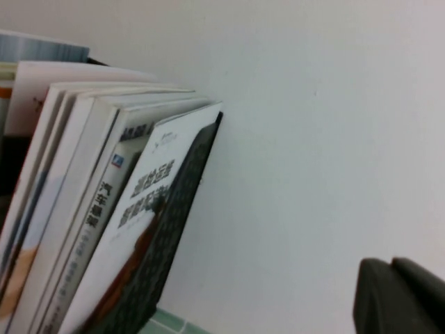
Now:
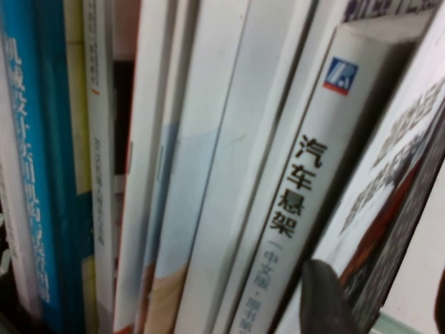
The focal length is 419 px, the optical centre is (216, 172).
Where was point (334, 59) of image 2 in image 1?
[115, 154]
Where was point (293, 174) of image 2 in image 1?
[97, 198]
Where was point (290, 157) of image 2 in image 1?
[97, 190]
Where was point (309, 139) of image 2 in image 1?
[105, 183]
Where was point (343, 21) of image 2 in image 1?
[119, 141]
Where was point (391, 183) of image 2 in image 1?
[150, 210]
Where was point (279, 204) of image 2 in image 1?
[90, 212]
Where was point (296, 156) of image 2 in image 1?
[99, 190]
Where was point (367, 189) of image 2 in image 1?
[131, 208]
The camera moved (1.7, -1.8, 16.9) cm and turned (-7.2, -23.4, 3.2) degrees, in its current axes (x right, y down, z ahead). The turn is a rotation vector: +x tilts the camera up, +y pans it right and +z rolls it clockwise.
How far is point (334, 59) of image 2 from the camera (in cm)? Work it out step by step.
In image 1: (115, 154)
Lens distortion: small
Without the rotation = (115, 154) rotated by (7.2, 23.4, -3.2) degrees = (286, 101)
Parallax in x = 286 − 334 = -48 px
Pixels from centre = 286 − 216 = 70 px
Depth = (focal length × move right − pixels from centre × move ahead) / parallax = (419 × 1.7 − 70 × 16.9) / (-48) = (712.3 − 1183) / (-48) = -470.7 / (-48) = 9.8 cm
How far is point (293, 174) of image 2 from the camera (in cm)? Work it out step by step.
In image 1: (97, 198)
Lens distortion: small
Without the rotation = (97, 198) rotated by (7.2, 23.4, -3.2) degrees = (272, 146)
Parallax in y = 146 − 174 = -28 px
Pixels from centre = 146 − 172 = -26 px
Depth = (focal length × move down − pixels from centre × move ahead) / parallax = (419 × (-1.8) − (-26) × 16.9) / (-28) = (-754.2 − (-439.4)) / (-28) = -314.8 / (-28) = 11.2 cm
